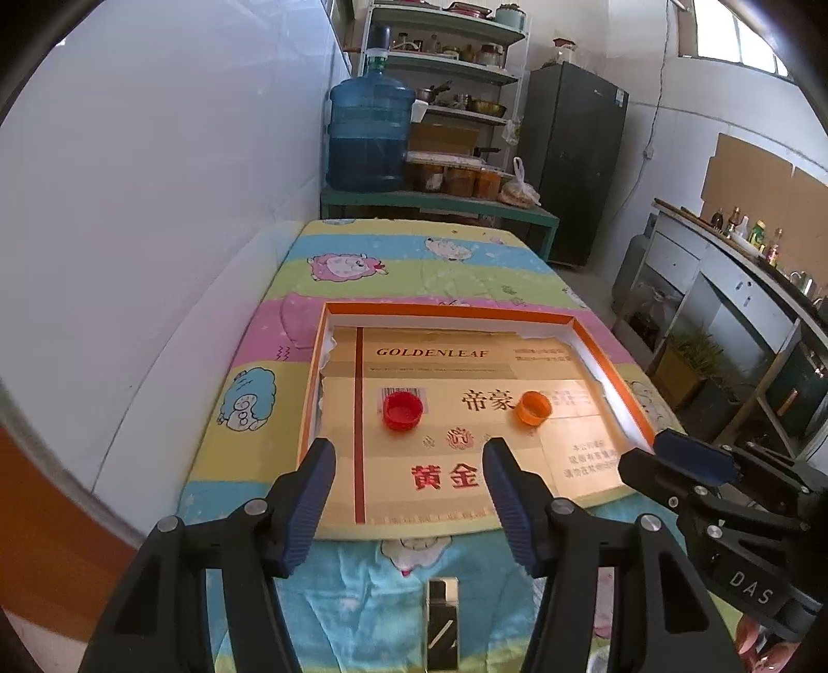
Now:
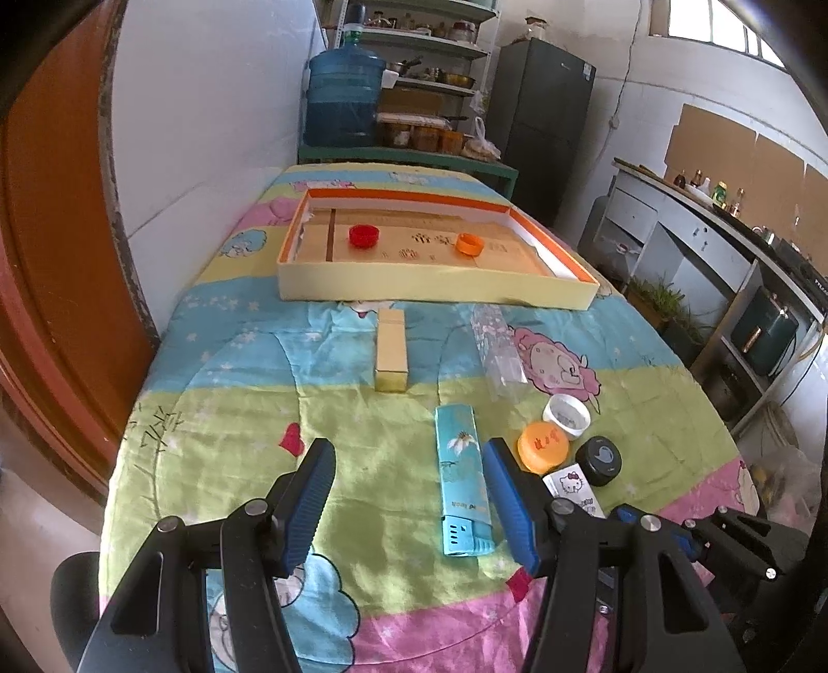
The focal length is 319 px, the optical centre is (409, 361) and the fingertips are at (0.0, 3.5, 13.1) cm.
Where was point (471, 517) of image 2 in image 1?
out of view
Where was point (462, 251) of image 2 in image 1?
[524, 421]
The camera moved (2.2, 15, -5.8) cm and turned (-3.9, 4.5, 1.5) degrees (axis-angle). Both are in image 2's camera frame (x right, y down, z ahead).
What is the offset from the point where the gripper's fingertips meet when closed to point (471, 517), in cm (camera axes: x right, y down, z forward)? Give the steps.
Match in image 1: out of view, so can't triangulate
Estimated depth ≈ 12.7 cm
Right of the camera ≈ 2.7 cm
Down from the camera ≈ 6.9 cm
Offset = (right, down, depth) − fingertips = (2.7, 6.9, 12.7) − (0.0, 3.5, 13.1) = (2.7, 3.4, -0.4) cm
If I closed now, would that point be between the fingertips? no
